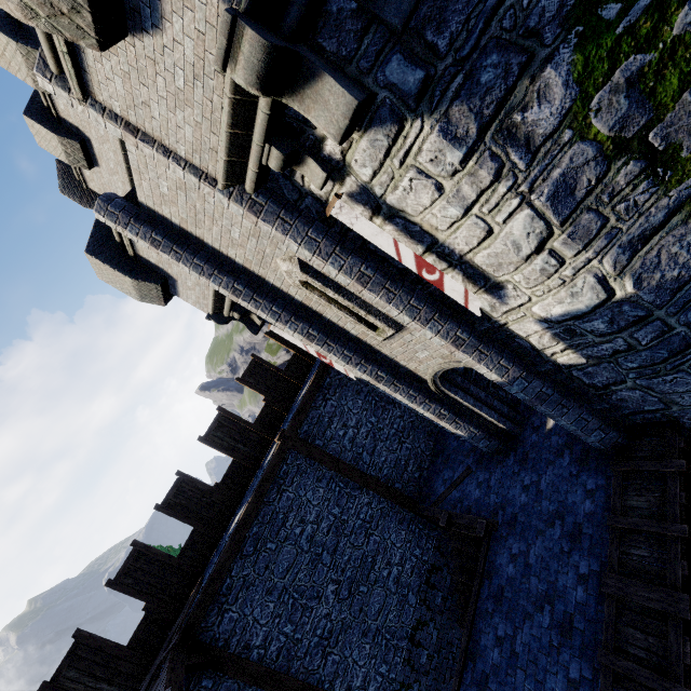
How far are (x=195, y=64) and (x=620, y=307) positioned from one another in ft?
19.9

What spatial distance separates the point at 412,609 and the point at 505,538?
455 cm

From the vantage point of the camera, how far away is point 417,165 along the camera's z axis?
13.9ft

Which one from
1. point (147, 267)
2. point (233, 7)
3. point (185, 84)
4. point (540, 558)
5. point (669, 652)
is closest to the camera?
point (233, 7)

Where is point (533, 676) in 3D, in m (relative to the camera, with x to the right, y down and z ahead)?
(3.21, 5.63, 5.88)

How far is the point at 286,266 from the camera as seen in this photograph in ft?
22.2

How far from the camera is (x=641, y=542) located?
557cm

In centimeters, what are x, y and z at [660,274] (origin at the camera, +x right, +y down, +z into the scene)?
(409, -92, 449)

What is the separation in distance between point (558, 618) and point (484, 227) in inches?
266

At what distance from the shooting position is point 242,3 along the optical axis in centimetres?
320

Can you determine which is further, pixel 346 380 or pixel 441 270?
pixel 346 380

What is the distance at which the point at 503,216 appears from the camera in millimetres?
4363

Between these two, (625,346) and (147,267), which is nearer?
(625,346)

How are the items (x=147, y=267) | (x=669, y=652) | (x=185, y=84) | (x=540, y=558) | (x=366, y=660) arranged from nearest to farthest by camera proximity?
(x=185, y=84) < (x=669, y=652) < (x=540, y=558) < (x=147, y=267) < (x=366, y=660)

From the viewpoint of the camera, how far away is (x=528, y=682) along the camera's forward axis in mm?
5898

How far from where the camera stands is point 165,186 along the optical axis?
253 inches

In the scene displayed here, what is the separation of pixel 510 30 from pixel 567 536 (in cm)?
799

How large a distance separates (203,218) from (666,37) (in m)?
6.96

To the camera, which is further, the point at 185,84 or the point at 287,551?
the point at 287,551

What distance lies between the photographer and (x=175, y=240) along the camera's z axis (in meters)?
7.49

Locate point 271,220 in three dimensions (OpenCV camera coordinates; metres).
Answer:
(-1.13, -1.90, 5.26)

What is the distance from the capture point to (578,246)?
4.39 metres

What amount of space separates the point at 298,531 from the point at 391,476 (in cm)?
333
